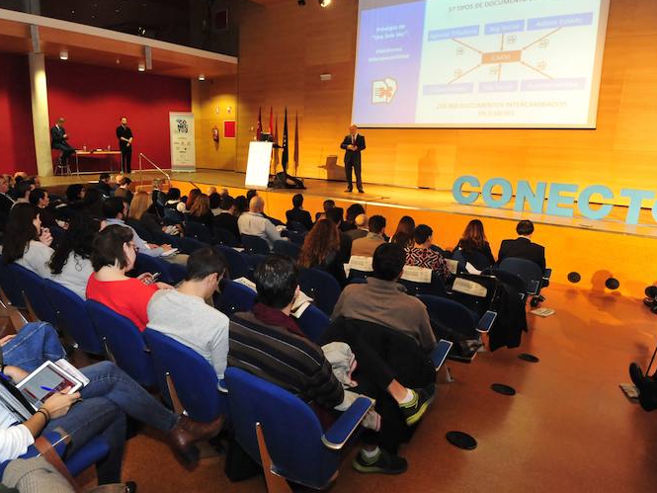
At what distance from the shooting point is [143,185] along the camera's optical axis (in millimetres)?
10409

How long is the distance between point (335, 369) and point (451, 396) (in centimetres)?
154

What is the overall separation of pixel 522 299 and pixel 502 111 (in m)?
6.65

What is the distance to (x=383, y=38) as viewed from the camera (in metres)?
10.9

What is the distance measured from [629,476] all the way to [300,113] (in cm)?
1191

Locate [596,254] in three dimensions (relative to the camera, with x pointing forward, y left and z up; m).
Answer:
(6.16, -3.48, -0.10)

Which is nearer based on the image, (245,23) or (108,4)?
(108,4)

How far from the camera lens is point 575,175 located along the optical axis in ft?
30.3

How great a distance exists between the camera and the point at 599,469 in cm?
264

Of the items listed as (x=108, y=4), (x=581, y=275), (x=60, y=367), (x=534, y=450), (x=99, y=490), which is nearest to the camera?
(x=99, y=490)

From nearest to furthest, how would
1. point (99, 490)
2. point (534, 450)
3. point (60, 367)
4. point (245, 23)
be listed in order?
point (99, 490), point (60, 367), point (534, 450), point (245, 23)

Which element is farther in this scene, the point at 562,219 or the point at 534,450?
the point at 562,219

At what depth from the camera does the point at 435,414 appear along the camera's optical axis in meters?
3.08

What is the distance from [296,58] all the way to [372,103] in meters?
3.12

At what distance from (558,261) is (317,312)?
15.5ft

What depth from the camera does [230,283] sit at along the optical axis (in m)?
3.26

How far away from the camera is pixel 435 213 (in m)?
7.40

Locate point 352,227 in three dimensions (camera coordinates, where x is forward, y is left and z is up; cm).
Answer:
(542, -27, 22)

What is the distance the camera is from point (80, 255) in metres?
3.15

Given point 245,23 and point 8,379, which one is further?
point 245,23

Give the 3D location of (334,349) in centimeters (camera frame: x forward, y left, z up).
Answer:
(215, -2, -48)

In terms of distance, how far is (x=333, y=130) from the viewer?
12.5 m

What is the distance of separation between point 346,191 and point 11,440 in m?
9.04
